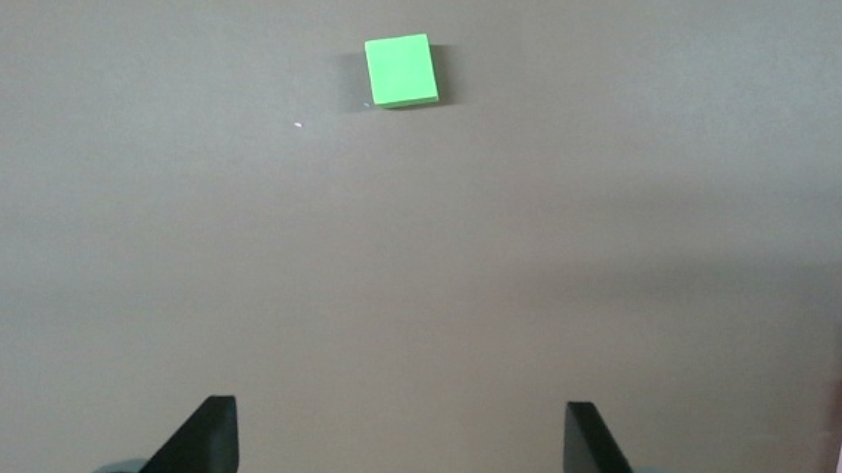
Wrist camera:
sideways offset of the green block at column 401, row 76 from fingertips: left: 0.9 inches
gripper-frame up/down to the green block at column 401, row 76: up: 6.4 inches
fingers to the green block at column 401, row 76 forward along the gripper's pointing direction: 14.7 inches
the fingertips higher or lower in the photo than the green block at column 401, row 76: lower
